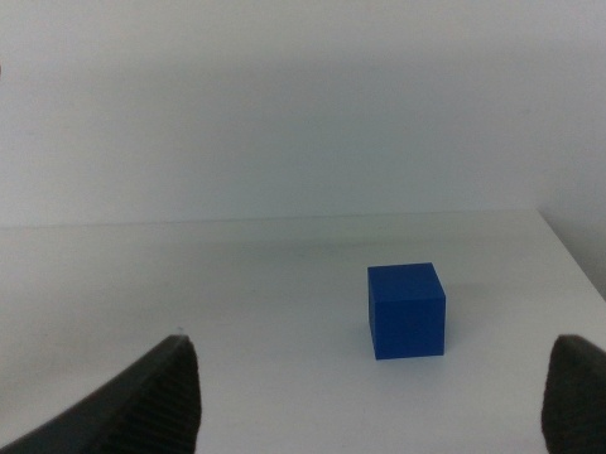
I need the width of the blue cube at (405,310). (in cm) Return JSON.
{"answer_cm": 5.4}
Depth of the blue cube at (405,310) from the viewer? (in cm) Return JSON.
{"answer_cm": 39.5}
